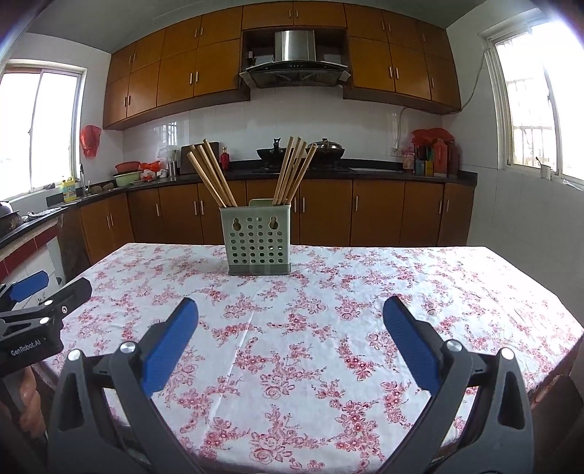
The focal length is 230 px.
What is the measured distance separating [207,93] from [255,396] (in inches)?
76.17

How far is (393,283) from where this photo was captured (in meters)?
0.393

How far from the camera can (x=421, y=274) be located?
0.419 metres

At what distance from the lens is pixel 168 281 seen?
0.400m

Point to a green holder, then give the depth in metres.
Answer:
(259, 241), 0.414 metres

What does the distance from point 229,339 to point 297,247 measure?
33.4cm

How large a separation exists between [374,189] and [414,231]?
1.570ft

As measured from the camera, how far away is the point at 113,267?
43.0 centimetres

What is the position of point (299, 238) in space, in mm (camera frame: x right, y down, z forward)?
(61, 4, 1615)

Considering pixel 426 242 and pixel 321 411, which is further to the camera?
pixel 426 242

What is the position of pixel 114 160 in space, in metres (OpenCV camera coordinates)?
(-1.980, -0.865, 1.825)

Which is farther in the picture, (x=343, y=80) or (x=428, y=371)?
(x=343, y=80)

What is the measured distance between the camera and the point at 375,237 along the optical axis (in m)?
1.587

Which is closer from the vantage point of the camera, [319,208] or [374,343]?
[374,343]

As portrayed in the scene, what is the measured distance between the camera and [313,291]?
382 millimetres

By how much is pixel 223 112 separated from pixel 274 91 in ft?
1.699

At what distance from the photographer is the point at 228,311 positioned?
324mm

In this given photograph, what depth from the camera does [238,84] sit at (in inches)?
56.57
